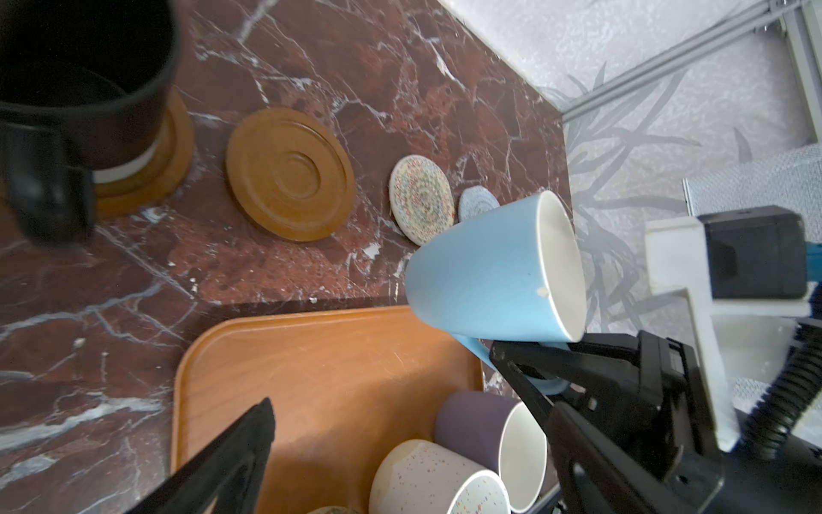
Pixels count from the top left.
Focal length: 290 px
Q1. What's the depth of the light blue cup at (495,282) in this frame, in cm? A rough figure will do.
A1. 16

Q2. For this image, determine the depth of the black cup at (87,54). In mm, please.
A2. 163

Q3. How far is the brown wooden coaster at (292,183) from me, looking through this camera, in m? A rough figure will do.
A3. 0.25

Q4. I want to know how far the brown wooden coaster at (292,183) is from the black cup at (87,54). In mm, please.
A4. 128

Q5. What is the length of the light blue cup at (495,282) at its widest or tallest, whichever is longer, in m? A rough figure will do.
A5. 0.12

